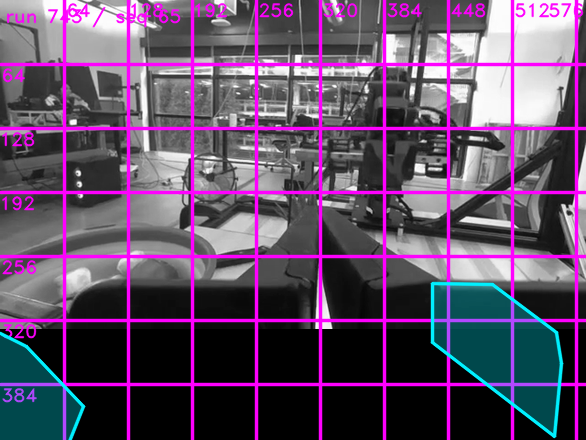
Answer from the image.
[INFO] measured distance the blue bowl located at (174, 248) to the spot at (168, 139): 5.28 meters
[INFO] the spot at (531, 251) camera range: 0.62 meters
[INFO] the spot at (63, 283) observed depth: 0.28 meters
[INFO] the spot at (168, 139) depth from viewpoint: 5.17 meters
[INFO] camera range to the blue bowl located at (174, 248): 0.35 meters
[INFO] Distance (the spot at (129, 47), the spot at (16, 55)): 1.57 meters
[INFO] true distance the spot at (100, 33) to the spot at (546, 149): 5.32 meters
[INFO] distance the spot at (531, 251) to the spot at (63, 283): 0.81 meters
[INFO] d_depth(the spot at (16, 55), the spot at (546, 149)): 2.77 meters
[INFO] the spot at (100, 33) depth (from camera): 4.28 meters
